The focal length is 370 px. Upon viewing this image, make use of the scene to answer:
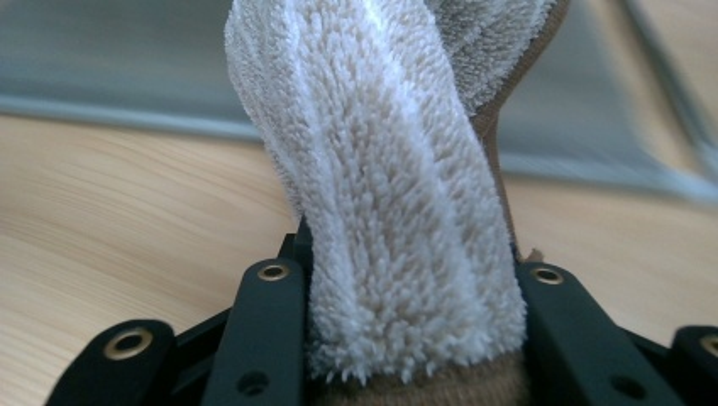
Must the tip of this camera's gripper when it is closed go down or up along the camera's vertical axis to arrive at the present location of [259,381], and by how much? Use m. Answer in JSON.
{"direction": "down", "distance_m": 0.018}

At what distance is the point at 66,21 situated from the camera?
243 millimetres

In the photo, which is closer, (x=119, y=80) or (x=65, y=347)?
(x=65, y=347)

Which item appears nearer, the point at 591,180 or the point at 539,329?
the point at 539,329

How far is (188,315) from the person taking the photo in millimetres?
135

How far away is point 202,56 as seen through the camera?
0.739ft

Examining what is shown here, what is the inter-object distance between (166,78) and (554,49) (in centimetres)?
24.3

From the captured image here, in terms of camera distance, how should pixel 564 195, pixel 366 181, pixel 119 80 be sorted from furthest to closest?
pixel 119 80, pixel 564 195, pixel 366 181

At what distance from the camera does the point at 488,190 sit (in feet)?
0.250

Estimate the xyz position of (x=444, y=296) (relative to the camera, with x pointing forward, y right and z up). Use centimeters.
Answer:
(6.7, 1.6, -1.7)

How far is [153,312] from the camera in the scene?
13.6cm

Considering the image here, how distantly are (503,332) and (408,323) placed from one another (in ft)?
0.058

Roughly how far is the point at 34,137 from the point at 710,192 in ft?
1.092

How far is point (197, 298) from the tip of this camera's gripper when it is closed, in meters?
0.081

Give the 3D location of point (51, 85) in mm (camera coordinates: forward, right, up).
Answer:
(205, -173, 66)

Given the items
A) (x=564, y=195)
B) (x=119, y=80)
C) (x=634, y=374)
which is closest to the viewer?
(x=634, y=374)

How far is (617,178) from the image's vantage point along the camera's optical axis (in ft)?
0.589

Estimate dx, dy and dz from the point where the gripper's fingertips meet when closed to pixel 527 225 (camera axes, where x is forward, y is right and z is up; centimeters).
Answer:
(5.0, 6.6, -0.4)

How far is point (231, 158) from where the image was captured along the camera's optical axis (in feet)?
0.589

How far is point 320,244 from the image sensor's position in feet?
0.247

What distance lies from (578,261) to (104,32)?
30.2cm

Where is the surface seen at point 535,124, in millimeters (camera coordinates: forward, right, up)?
(200, 97, 43)

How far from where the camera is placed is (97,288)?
0.140 meters

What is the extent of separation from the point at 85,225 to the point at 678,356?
7.67 inches

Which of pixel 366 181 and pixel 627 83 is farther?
pixel 627 83

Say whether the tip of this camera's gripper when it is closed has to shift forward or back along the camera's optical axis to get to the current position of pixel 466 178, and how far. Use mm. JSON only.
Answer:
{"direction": "back", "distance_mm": 37}

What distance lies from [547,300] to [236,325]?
56 millimetres
